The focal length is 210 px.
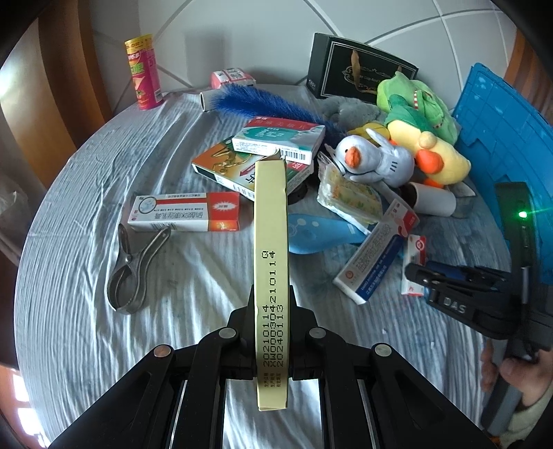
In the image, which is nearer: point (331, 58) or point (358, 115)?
point (358, 115)

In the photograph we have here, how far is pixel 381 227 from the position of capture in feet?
0.697

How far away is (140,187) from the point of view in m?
0.252

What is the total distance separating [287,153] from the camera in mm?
231

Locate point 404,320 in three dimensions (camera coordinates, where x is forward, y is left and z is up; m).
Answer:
(0.190, -0.146, -0.094)

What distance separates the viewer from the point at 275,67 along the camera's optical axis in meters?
0.463

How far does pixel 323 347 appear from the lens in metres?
0.067

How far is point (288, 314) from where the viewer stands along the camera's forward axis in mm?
67

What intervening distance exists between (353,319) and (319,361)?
0.146m

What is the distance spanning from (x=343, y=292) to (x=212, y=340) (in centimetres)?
16.6

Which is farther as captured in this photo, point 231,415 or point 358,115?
point 358,115

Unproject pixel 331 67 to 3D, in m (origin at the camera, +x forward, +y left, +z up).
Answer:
(0.371, -0.140, 0.395)

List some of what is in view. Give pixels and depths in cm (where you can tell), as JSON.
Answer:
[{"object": "pale yellow box", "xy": [271, 263], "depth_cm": 6.9}, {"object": "small red-and-white box", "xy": [413, 252], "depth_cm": 20.3}, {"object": "pink can", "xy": [143, 73]}, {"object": "metal clip", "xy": [133, 269], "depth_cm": 17.9}, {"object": "cloth-covered tabletop", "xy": [86, 242]}, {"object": "red-and-white medicine box", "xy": [185, 216], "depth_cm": 21.2}]

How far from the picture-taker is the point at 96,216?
22.8 centimetres

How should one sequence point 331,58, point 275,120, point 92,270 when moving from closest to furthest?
point 92,270 < point 275,120 < point 331,58

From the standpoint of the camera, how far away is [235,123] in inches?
13.81

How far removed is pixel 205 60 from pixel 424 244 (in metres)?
0.644

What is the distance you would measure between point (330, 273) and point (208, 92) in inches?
15.64
